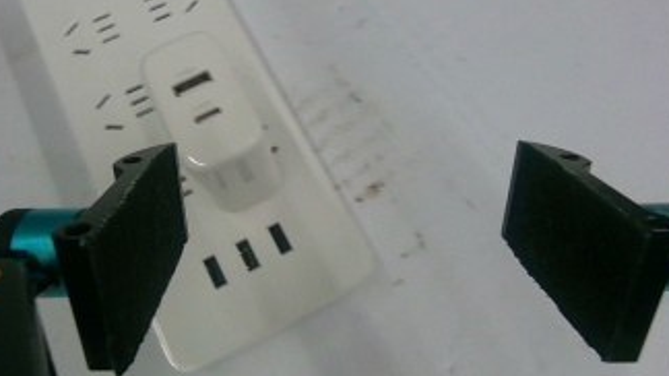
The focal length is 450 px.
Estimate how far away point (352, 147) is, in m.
0.221
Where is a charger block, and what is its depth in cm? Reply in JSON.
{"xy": [162, 79], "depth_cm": 19.2}
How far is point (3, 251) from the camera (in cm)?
7.7
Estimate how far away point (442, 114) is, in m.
0.227
